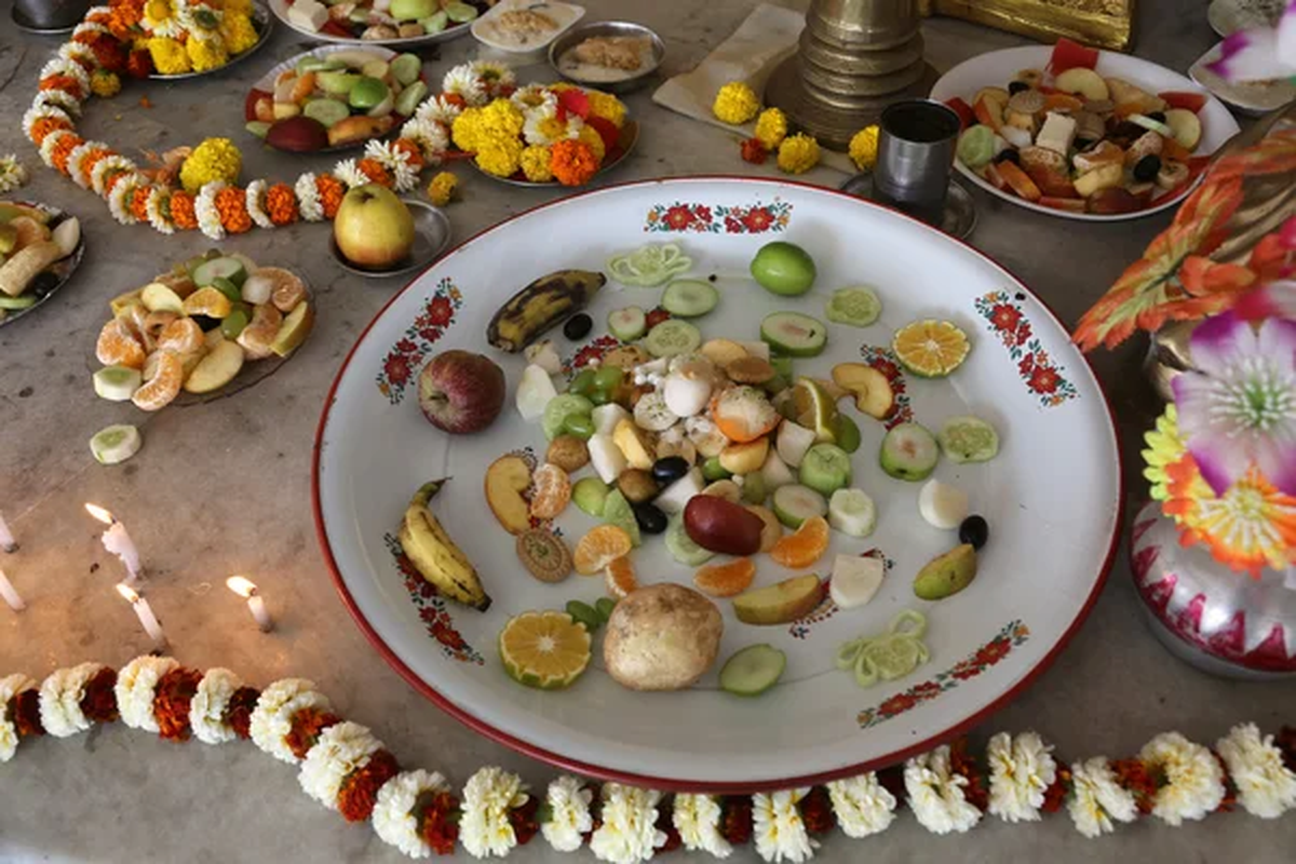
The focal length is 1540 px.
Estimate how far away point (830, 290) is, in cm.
121.5
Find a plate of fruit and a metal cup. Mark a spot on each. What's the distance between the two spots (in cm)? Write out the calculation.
Plate of fruit: at (716, 482), depth ≈ 106.7 cm
Metal cup: at (916, 158), depth ≈ 119.2 cm
Difference across the image ≈ 29.4 cm
Depth difference = 119.2 − 106.7 = 12.5 cm
Total distance = √(difference across the image² + depth difference²) = √(29.4² + 12.5²) = 31.9 cm
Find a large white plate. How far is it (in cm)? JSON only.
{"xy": [813, 698], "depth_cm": 96.4}
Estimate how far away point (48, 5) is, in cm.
159.7
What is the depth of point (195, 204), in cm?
131.8
